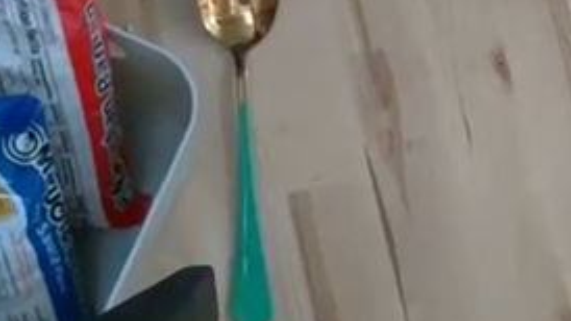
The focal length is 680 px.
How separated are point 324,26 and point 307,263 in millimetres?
123

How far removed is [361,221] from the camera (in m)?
0.34

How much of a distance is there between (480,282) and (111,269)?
0.18m

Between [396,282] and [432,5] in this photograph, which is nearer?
[396,282]

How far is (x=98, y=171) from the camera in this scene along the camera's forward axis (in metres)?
0.29

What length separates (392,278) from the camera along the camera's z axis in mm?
336

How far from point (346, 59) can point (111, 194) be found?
0.443 feet

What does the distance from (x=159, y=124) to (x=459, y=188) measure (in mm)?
152

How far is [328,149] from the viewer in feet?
1.14

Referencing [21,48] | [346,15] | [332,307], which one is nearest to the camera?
[21,48]

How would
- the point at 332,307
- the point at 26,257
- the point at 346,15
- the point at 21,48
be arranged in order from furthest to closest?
1. the point at 346,15
2. the point at 332,307
3. the point at 26,257
4. the point at 21,48

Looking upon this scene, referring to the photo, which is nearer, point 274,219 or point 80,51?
point 80,51

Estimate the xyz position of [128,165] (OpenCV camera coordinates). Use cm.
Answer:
(-6.9, 0.3, 31.7)

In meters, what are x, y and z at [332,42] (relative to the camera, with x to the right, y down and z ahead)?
(0.025, -0.061, 0.356)

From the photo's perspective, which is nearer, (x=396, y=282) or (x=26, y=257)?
(x=26, y=257)

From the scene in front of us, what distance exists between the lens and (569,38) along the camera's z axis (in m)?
0.36

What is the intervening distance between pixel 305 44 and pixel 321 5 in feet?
0.08

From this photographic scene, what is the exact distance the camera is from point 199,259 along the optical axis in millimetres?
334

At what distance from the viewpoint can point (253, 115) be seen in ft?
1.14

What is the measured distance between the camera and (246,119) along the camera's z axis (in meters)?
0.35

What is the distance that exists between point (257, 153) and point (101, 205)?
0.258ft

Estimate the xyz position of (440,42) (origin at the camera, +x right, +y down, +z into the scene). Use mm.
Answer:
(83, -63, 358)

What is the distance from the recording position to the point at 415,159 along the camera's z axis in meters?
0.35
